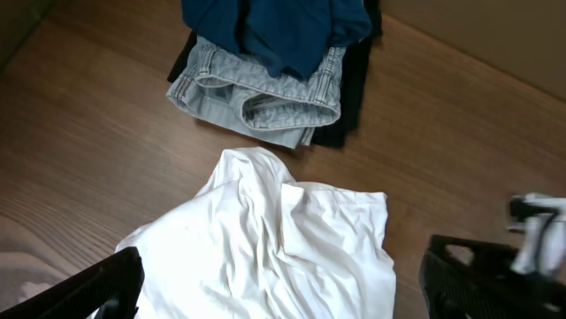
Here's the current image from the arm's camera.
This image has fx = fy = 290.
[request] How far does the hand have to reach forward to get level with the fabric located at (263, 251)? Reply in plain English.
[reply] The axial distance from the jaws to the fabric located at (263, 251) is 20.2 centimeters.
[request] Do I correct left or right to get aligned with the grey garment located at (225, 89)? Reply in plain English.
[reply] From the hand's current position, the grey garment located at (225, 89) is to the left.
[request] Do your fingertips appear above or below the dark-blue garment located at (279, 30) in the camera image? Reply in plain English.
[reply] The fingertips appear below the dark-blue garment located at (279, 30) in the camera image.
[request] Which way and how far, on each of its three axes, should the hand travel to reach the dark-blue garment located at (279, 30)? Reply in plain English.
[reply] Using the gripper's own axes, the move from the fingertips to the dark-blue garment located at (279, 30) is 0.4 centimeters left, 6.0 centimeters up and 30.8 centimeters forward.
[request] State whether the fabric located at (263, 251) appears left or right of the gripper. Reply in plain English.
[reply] To center on the fabric located at (263, 251), the arm must translate left.
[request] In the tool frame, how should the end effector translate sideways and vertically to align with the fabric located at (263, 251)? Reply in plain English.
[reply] The alignment correction needed for the fabric located at (263, 251) in the end effector's frame is 2.4 centimeters left and 18.8 centimeters down.
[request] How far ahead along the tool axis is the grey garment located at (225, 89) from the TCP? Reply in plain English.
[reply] Along the tool axis, the grey garment located at (225, 89) sits beyond the tool tip by 31.7 centimeters.
